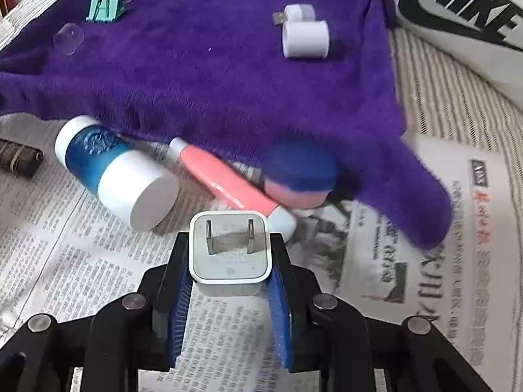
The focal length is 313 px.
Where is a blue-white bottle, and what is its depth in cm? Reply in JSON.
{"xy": [116, 172], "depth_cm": 14.6}
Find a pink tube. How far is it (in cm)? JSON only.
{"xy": [223, 178], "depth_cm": 16.8}
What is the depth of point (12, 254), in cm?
15.7
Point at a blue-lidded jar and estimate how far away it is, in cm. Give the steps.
Position in the image: (301, 172)
Edge pixels: (260, 175), (338, 175)
Apparent size = 338 - 260 = 78 px
Real size ≈ 3.8 cm
Distance from the camera = focal length × real size / apparent size = 313 × 3.8 / 78 = 15.2 cm
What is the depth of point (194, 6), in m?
0.287
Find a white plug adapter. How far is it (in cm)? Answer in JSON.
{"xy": [229, 249], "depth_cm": 9.7}
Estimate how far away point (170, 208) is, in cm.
16.9
